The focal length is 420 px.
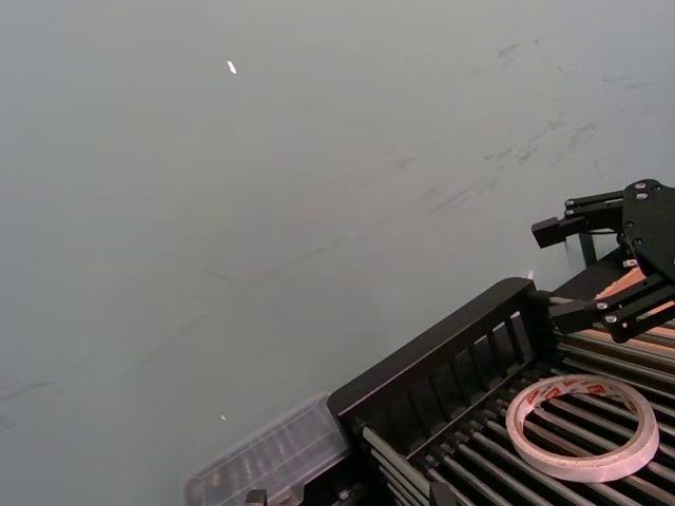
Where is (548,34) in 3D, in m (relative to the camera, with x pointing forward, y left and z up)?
(0.523, -0.262, 0.277)

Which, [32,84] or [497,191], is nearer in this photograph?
[32,84]

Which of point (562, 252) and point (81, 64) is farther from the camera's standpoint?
point (562, 252)

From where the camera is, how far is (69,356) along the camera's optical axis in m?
0.409

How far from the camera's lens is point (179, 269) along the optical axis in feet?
1.398

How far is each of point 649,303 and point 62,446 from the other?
0.520 metres

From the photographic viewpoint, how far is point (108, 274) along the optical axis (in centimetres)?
40.5

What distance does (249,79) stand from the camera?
0.405 m

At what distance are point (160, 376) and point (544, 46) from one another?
60.6 centimetres

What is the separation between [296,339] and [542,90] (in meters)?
0.452

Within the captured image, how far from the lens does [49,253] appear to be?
385mm

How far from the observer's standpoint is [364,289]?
1.663 ft

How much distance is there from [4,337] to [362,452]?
0.351 m

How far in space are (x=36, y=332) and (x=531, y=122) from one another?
0.618 meters

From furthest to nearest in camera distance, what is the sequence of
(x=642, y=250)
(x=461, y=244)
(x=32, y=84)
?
(x=461, y=244)
(x=32, y=84)
(x=642, y=250)

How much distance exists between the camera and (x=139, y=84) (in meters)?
0.374

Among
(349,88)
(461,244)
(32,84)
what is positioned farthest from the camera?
(461,244)

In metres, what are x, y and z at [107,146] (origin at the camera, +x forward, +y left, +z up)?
(0.380, 0.214, 0.098)

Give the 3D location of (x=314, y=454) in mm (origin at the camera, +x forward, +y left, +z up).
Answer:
(411, 26, -199)

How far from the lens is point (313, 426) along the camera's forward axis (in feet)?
1.538

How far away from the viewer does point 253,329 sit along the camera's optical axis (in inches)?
18.37

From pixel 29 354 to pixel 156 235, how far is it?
165 mm
